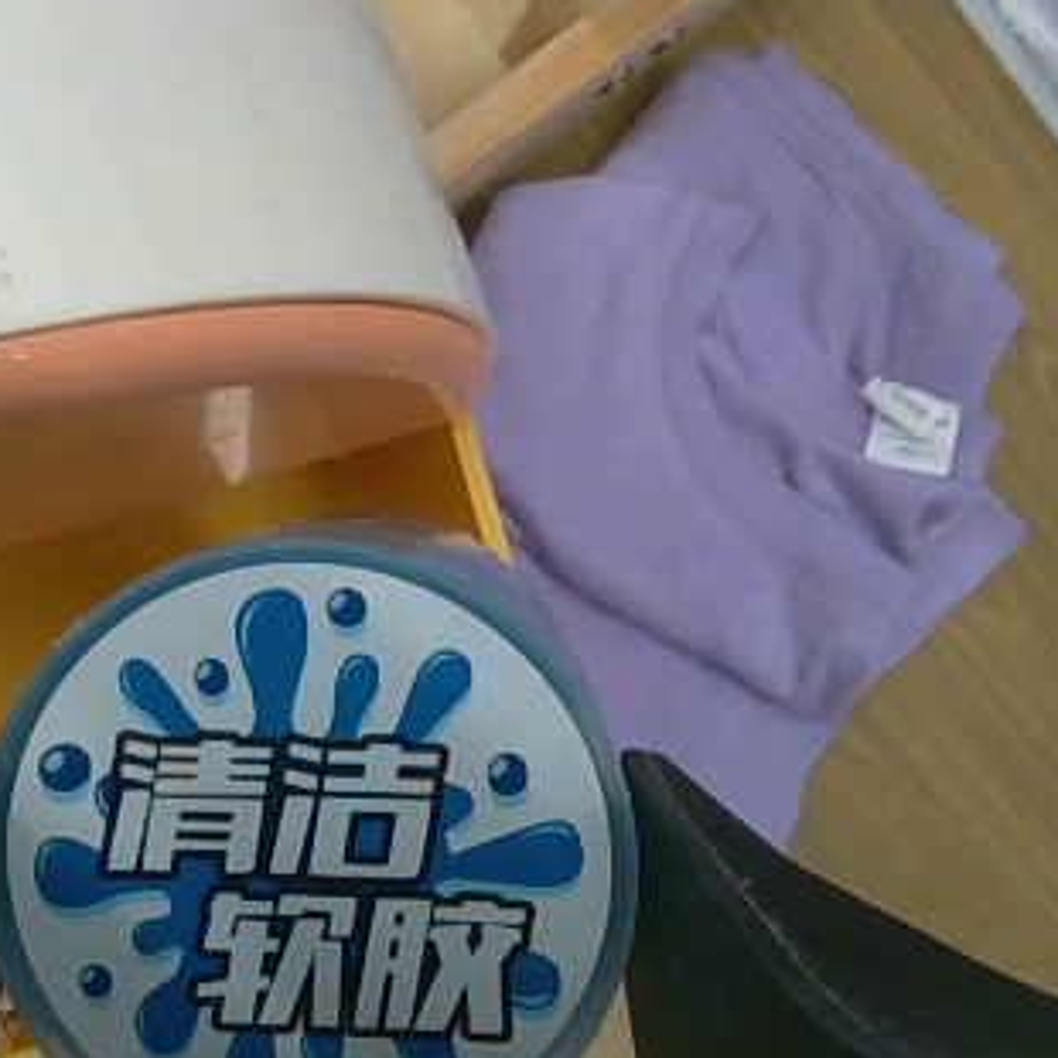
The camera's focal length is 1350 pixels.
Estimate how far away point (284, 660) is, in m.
0.124
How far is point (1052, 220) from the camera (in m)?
0.482
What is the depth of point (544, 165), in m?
0.434
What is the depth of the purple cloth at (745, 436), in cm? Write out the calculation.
Real size: about 19.9 cm
Edges: (498, 201), (937, 620)
Apparent size = sqrt((937 - 498)^2 + (620 - 201)^2) = 607 px
Depth = focal length * real size / apparent size = 1350 * 19.9 / 607 = 44.3 cm
